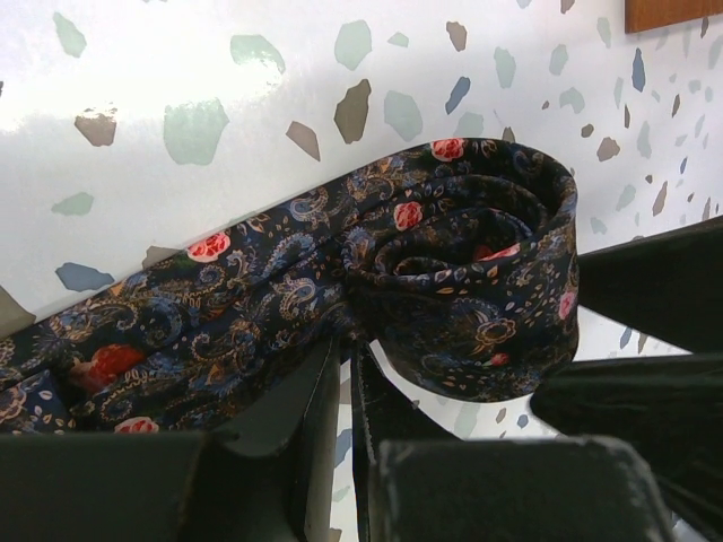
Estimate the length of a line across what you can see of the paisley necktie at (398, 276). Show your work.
True span ≈ 12.8 cm
Edges: (70, 307), (576, 260)
Span in pixels = √((576 − 70)² + (307 − 260)²) = 508 px
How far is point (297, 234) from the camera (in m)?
0.13
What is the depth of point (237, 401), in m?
0.09
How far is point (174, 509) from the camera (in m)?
0.04
